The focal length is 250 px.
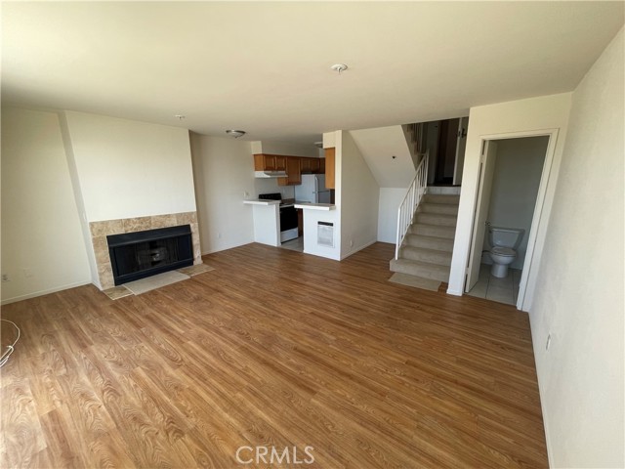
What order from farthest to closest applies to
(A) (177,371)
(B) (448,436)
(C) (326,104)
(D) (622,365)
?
1. (C) (326,104)
2. (A) (177,371)
3. (B) (448,436)
4. (D) (622,365)

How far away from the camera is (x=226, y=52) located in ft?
5.42

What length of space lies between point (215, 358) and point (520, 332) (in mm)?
3149

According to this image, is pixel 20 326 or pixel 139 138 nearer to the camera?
pixel 20 326

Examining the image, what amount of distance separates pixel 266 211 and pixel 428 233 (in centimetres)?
353

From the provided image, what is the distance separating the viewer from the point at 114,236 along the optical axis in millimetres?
3764

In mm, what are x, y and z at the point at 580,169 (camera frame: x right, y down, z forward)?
(1962, -475, 1825)

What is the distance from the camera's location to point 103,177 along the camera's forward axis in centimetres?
357

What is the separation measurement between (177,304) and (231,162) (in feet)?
11.0

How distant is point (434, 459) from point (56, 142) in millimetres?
5294

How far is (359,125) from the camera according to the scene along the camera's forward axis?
13.3 ft

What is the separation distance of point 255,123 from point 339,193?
6.15 feet

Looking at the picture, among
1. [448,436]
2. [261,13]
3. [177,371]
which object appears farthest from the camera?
[177,371]

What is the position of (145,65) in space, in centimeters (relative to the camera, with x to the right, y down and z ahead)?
(-123, -125, 185)

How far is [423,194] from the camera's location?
5.07m

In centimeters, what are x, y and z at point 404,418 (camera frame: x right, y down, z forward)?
(64, 128, 174)

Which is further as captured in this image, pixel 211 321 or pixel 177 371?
pixel 211 321

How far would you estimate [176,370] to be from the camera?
2186mm

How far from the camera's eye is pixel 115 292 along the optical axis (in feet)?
11.9

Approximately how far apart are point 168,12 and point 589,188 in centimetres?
262

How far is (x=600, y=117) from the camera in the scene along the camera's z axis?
1.57 metres

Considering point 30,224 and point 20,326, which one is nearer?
point 20,326

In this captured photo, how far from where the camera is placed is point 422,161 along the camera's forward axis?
4961 mm
